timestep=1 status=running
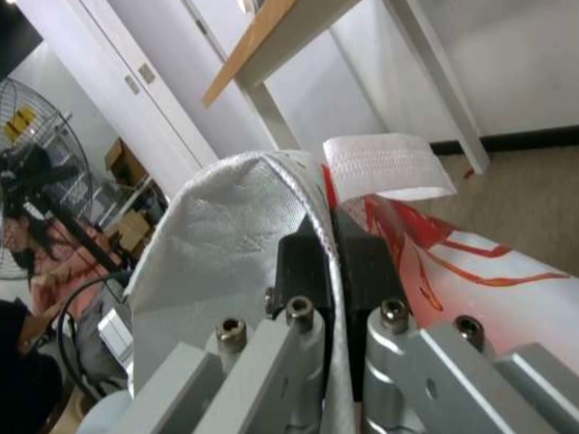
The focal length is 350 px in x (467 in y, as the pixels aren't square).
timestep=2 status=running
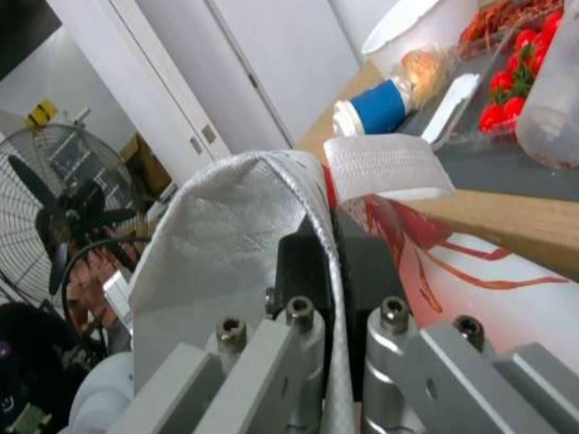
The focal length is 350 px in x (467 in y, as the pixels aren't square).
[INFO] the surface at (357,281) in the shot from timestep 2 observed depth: 10.3 cm
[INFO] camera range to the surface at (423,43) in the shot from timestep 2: 56.5 cm
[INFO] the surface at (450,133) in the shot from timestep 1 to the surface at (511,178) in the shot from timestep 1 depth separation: 23.3 cm
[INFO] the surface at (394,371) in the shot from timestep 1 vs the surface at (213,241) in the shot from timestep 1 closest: The surface at (394,371) in the shot from timestep 1
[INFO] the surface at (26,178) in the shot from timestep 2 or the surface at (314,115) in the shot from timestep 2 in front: The surface at (26,178) in the shot from timestep 2
